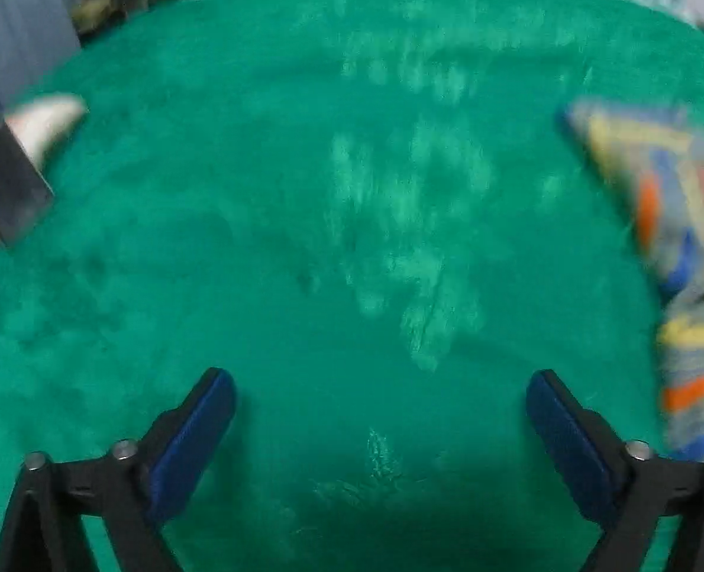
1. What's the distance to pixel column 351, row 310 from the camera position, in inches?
6.1
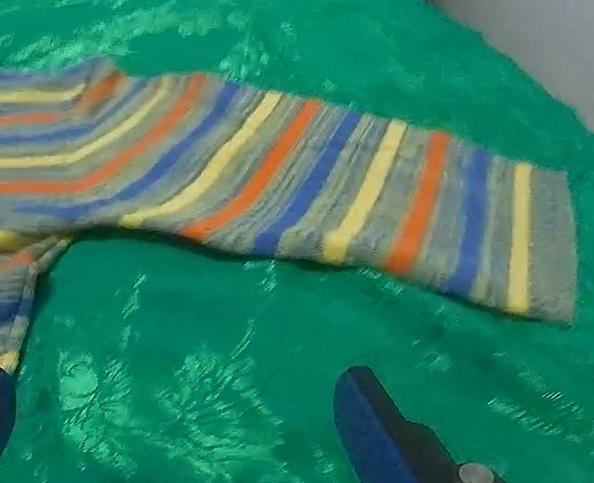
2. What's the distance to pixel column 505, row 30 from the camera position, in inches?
54.6
